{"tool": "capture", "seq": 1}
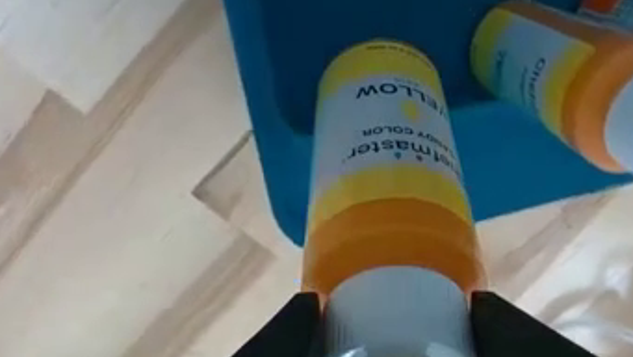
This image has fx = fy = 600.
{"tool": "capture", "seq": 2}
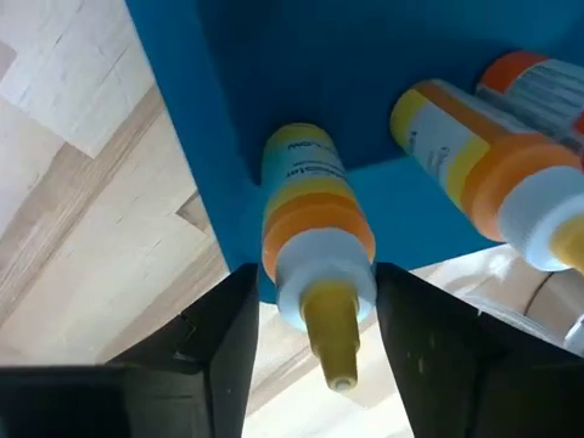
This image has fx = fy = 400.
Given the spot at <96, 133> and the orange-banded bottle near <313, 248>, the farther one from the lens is the spot at <96, 133>.
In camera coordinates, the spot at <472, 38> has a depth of 17 centimetres.
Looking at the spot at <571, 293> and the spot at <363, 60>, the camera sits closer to the spot at <363, 60>.
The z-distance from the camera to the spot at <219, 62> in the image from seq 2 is 16 centimetres.
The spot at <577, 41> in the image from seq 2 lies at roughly 18 centimetres from the camera.
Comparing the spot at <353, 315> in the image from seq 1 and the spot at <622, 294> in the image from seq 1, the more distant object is the spot at <622, 294> in the image from seq 1.
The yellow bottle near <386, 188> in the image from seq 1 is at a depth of 12 centimetres.
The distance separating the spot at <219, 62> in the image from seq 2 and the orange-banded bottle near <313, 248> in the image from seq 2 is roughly 10 centimetres.
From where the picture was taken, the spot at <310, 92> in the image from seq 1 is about 22 centimetres away.
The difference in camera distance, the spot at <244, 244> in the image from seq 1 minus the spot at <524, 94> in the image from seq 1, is 6 centimetres.
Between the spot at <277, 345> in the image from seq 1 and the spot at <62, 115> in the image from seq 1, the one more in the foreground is the spot at <277, 345> in the image from seq 1.
